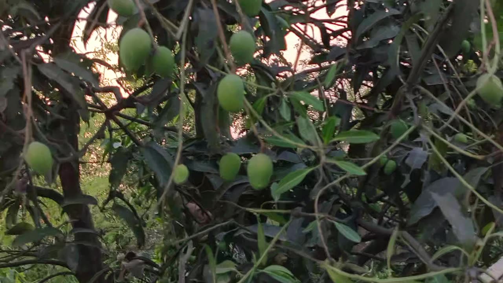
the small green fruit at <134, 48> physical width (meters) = 0.06
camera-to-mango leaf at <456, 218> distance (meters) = 1.52
